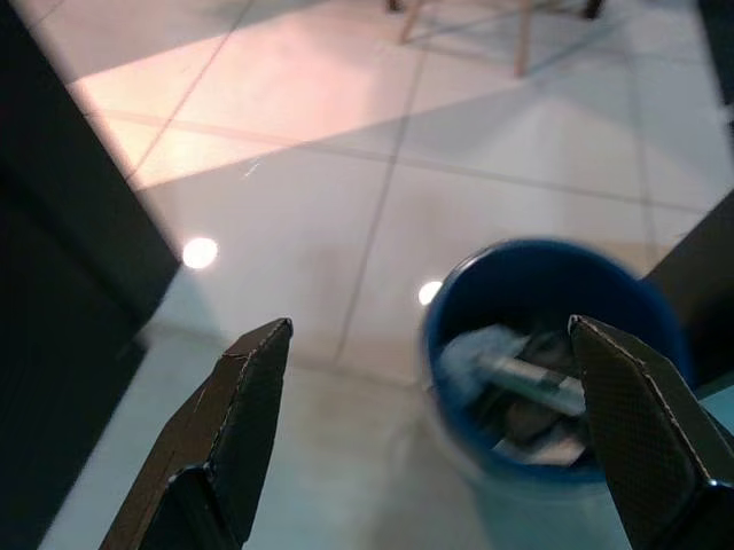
### which one closer to camera, the surface at 279,289 or the surface at 635,525?
(a) the surface at 279,289
(b) the surface at 635,525
b

### How much greater is the camera distance to the surface at 278,274 than to the surface at 123,512?
(a) 524 millimeters
(b) 354 millimeters
(c) 775 millimeters
(d) 1146 millimeters
c

### Depth estimate for the surface at 229,207, please.
(a) 909 millimeters
(b) 442 millimeters
a

### i need the depth for the surface at 536,201
(a) 398 millimeters
(b) 607 millimeters
(c) 261 millimeters
(d) 926 millimeters
d

### Is the surface at 624,174 in excess of 600 millimeters from the lens?
(a) Yes
(b) No
a

